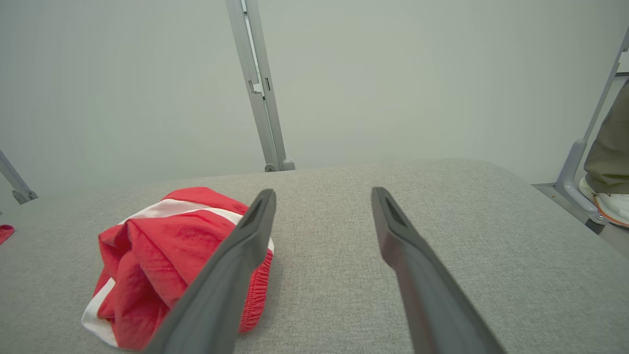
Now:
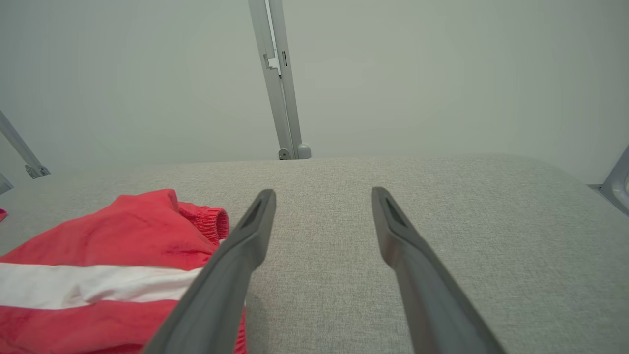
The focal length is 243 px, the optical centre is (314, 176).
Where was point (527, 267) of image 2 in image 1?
[461, 239]
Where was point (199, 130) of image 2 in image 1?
[189, 150]
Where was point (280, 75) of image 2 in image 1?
[263, 97]
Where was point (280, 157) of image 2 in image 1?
[266, 171]
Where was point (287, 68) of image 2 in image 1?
[270, 92]
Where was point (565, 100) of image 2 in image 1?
[510, 111]
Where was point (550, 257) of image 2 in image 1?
[480, 231]
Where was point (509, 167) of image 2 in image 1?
[457, 168]
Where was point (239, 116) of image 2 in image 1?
[227, 136]
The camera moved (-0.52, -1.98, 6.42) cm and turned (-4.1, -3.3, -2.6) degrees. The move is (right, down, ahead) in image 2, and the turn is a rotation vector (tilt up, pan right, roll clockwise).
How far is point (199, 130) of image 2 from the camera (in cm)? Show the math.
Match in image 1: (189, 150)
Lens distortion: small
Corrected for the turn = (189, 150) rotated by (4.1, 3.3, 2.6) degrees = (207, 128)
Shift in x = 207 - 199 = 8 px, too small to triangulate
Depth by eye ~ 74.1 cm
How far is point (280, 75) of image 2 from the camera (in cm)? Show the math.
Match in image 1: (263, 97)
Lens distortion: small
Corrected for the turn = (263, 97) rotated by (4.1, 3.3, 2.6) degrees = (280, 76)
Shift in y = 76 - 75 = 1 px, too small to triangulate
Depth by eye ~ 63.9 cm
